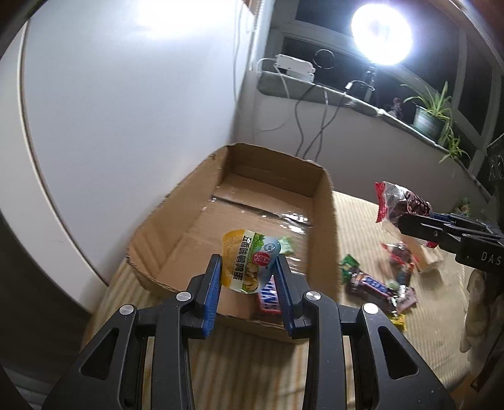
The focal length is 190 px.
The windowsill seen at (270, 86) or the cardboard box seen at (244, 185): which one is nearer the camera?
the cardboard box
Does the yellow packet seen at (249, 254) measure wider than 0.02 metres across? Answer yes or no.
yes
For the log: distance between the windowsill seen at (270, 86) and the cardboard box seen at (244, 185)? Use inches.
16.3 inches
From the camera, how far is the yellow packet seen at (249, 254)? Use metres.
0.107 metres
